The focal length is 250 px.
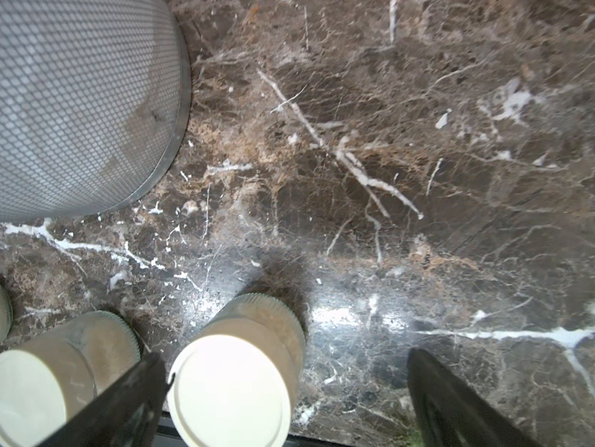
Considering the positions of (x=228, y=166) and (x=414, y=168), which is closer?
(x=414, y=168)

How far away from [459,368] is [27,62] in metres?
0.315

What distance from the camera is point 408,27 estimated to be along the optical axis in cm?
19.1

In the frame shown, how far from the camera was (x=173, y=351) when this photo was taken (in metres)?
0.237

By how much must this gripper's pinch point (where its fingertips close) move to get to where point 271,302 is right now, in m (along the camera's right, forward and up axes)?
(-0.017, 0.100, -0.008)

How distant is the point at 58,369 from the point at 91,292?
9.0 cm

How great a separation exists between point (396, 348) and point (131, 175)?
24.8 centimetres

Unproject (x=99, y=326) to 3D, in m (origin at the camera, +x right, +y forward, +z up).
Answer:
(-0.178, 0.216, -0.086)

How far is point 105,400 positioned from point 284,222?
0.521 feet

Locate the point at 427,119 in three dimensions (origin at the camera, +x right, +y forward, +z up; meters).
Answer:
(0.098, 0.193, 0.073)

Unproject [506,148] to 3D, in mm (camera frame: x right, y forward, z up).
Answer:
(151, 187, 51)

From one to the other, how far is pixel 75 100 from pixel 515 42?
282mm

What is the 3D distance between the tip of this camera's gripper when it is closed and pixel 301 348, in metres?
0.099

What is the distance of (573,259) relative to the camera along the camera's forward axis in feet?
0.609

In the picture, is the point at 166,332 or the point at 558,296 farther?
the point at 166,332

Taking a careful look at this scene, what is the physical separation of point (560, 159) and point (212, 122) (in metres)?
0.264

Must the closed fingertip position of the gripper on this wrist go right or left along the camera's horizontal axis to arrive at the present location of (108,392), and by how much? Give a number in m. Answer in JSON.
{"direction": "left", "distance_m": 0.051}

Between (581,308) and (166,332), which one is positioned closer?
(581,308)

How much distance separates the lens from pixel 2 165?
11.9cm

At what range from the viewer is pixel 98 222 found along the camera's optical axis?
24.0 cm

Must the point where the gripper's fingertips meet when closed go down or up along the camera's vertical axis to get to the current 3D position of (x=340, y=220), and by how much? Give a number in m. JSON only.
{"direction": "up", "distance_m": 0.052}

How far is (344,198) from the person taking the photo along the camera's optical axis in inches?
8.05

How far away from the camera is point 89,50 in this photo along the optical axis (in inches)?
4.88

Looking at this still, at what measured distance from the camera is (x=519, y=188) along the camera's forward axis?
0.187 meters

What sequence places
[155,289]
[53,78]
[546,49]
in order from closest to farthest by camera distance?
1. [53,78]
2. [546,49]
3. [155,289]

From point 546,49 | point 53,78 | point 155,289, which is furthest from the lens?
point 155,289

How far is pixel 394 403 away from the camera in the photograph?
0.210m
